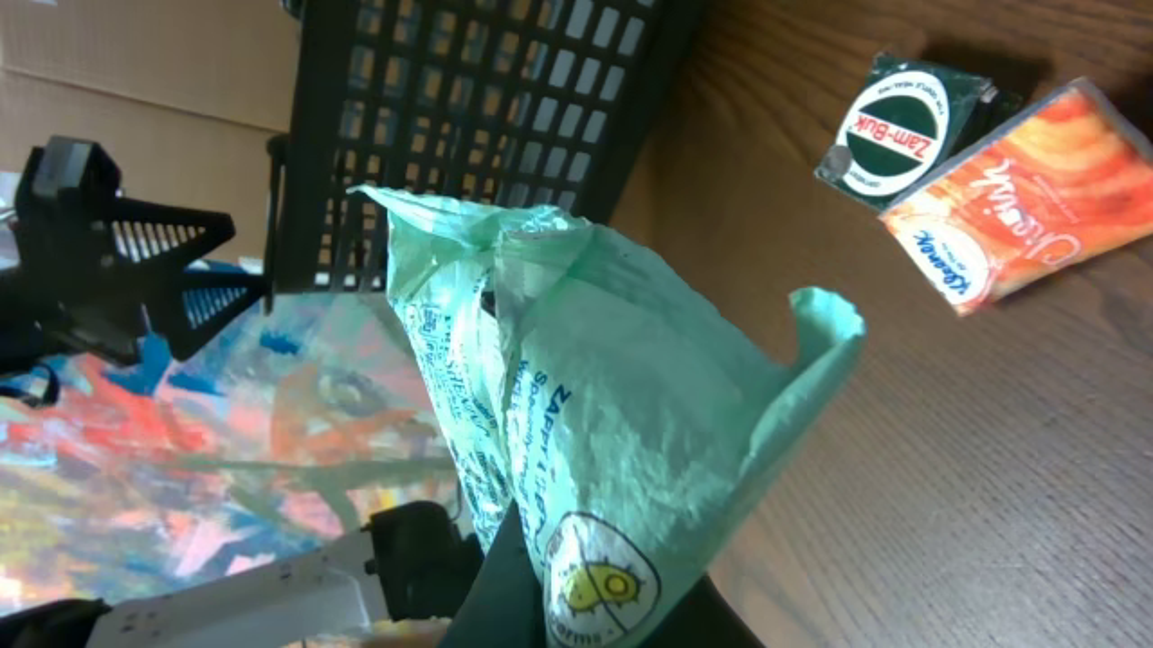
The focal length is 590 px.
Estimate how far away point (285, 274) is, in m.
0.44
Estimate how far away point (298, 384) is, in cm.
103.0
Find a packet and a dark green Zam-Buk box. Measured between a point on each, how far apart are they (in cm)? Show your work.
Packet: at (1038, 198), depth: about 19.4 cm
Dark green Zam-Buk box: at (926, 107), depth: about 24.7 cm
Difference in the image plane: about 5.1 cm
Depth difference = 24.7 - 19.4 = 5.3 cm
Total distance = sqrt(difference in the image plane^2 + depth difference^2) = sqrt(5.1^2 + 5.3^2) = 7.4 cm
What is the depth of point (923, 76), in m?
0.25
